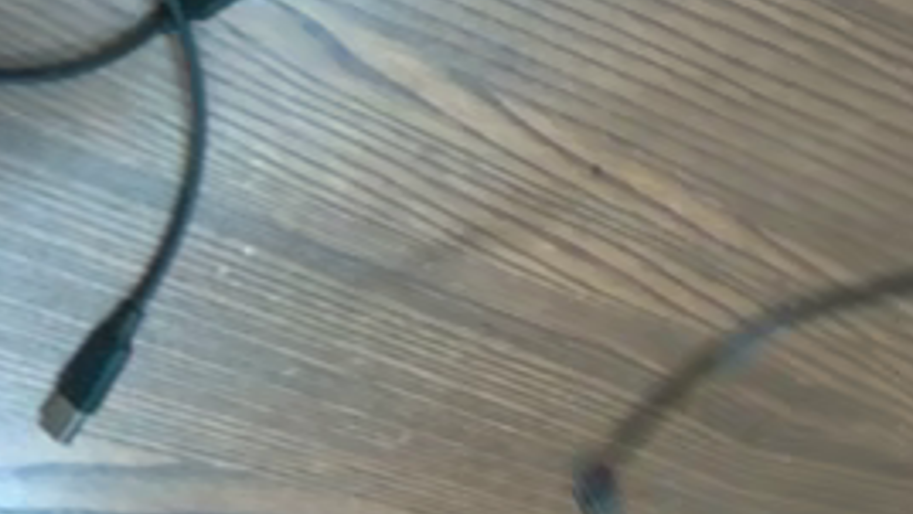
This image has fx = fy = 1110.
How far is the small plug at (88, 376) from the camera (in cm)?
37.7
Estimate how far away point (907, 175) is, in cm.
49.6
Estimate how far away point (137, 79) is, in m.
0.339
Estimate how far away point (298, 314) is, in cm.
38.9
